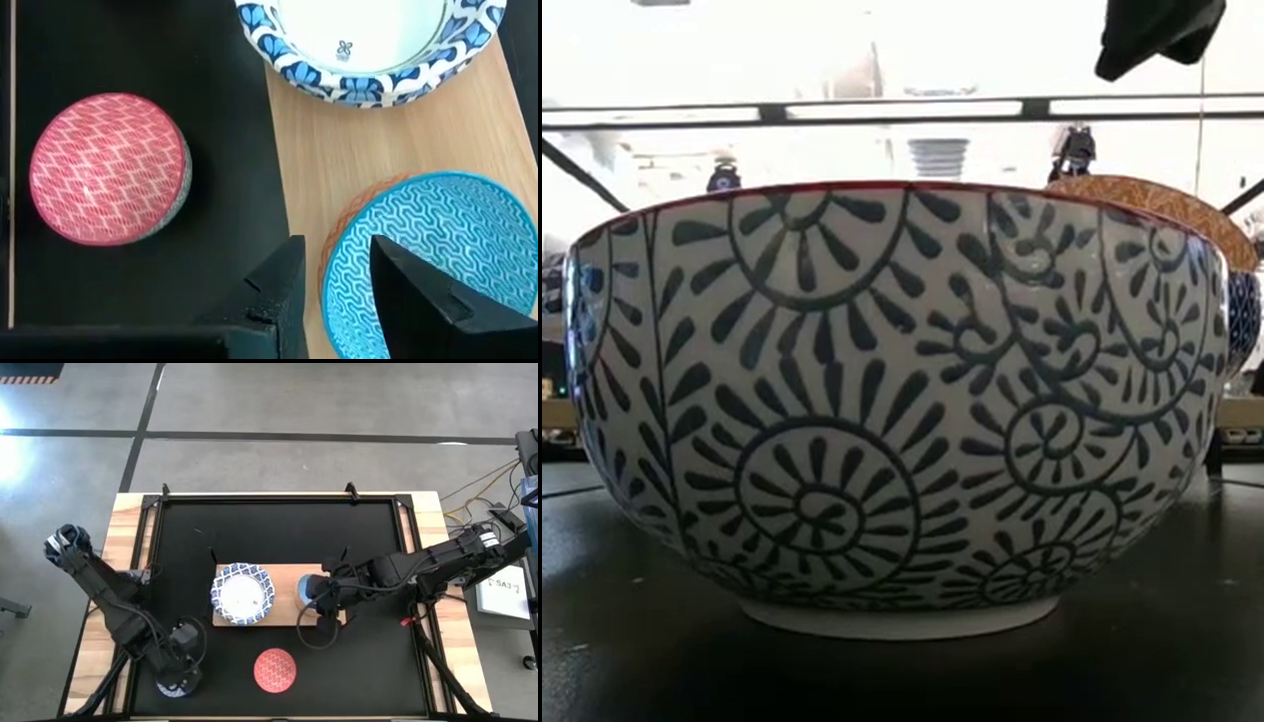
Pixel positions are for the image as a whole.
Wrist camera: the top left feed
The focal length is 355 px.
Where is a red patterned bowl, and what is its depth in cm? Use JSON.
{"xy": [108, 163], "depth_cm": 31.4}
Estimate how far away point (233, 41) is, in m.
0.345
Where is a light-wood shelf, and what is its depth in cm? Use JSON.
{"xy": [314, 141], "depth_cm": 27.4}
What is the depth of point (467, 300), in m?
0.067
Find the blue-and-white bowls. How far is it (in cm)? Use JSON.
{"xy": [363, 38], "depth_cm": 26.6}
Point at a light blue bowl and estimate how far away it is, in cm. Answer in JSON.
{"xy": [462, 234], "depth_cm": 21.9}
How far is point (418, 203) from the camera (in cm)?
21.5
